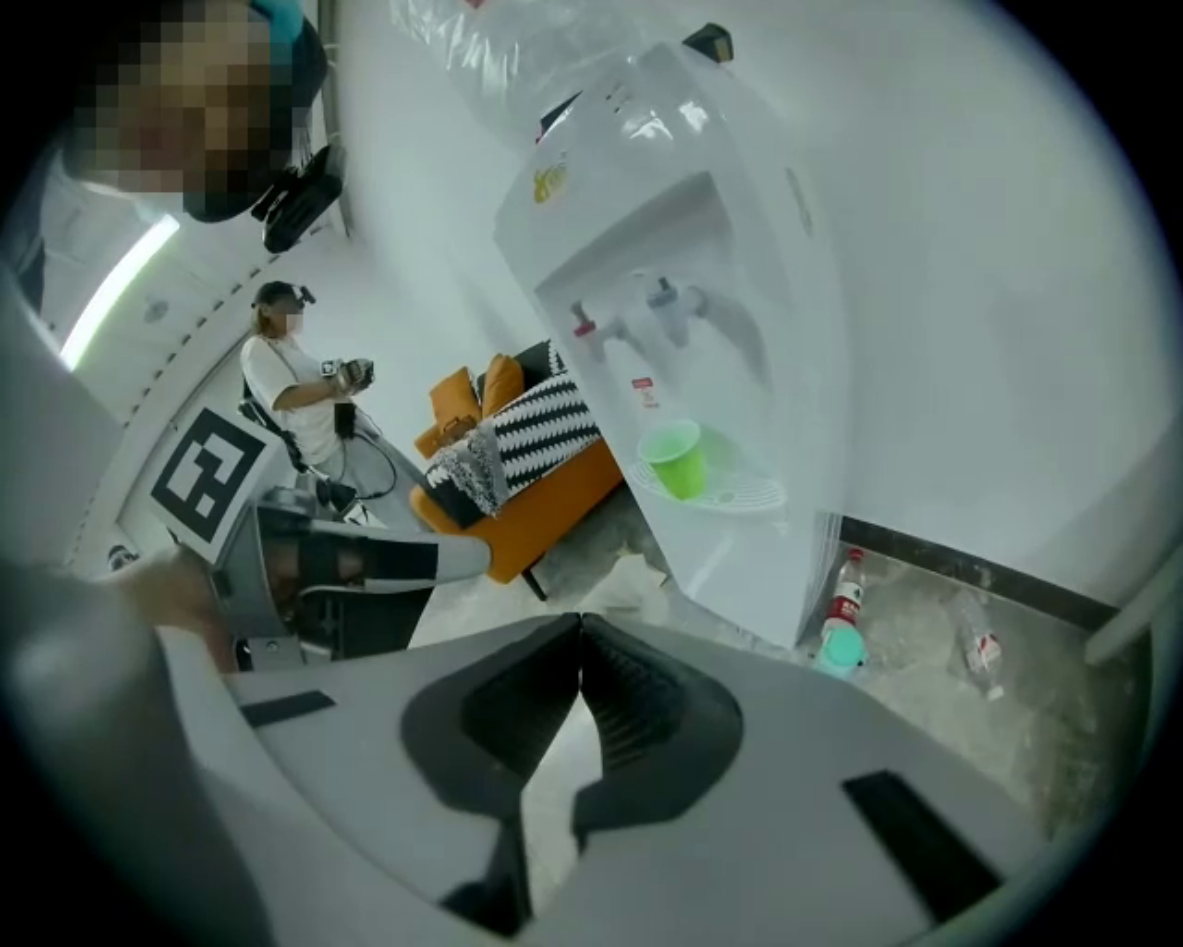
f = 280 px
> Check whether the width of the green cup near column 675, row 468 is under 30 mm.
Nope
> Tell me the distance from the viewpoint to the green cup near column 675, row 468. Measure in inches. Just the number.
11.4
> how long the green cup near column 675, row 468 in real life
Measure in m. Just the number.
0.090
